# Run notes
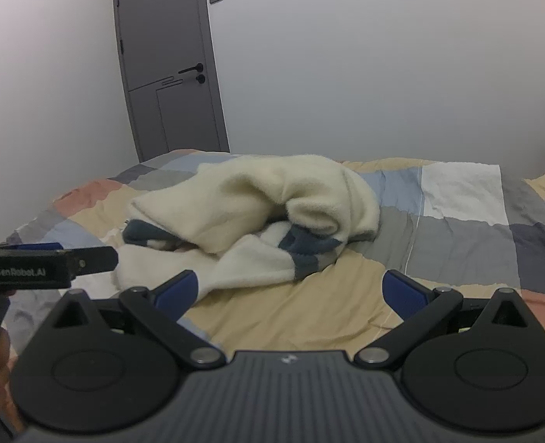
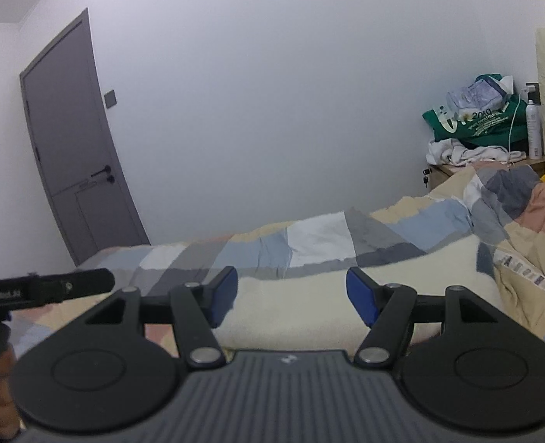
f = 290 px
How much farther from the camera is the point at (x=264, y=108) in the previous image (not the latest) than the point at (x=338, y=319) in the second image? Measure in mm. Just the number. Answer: 1050
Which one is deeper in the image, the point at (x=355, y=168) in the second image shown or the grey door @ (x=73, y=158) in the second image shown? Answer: grey door @ (x=73, y=158) in the second image shown
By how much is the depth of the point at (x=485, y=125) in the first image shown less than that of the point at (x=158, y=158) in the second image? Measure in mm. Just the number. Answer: 586
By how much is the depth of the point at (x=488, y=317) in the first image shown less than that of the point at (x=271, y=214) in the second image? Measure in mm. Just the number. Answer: 1346
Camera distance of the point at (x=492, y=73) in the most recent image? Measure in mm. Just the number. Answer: 880
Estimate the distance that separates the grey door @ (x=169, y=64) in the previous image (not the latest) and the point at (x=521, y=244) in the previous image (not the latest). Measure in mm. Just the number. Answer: 1936
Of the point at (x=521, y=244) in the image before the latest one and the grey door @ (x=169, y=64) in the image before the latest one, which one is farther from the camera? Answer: grey door @ (x=169, y=64) in the image before the latest one
